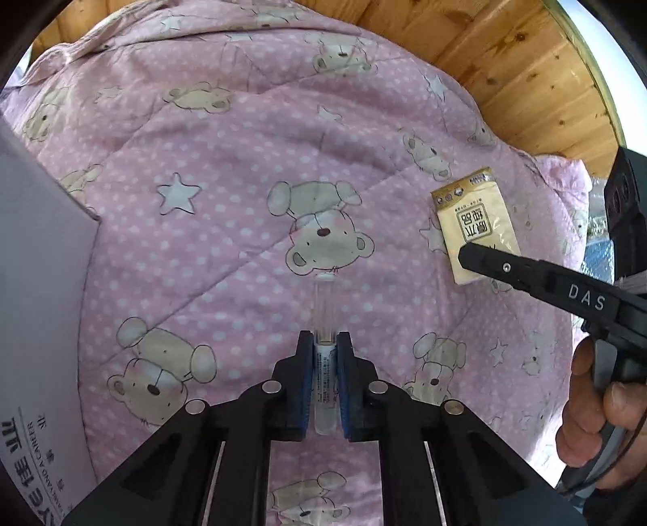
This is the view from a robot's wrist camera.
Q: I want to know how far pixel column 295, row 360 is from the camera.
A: 3.8 in
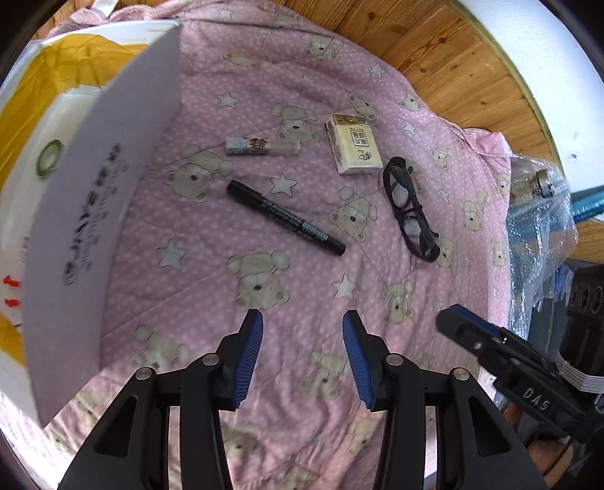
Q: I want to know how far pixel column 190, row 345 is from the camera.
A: 7.3 in
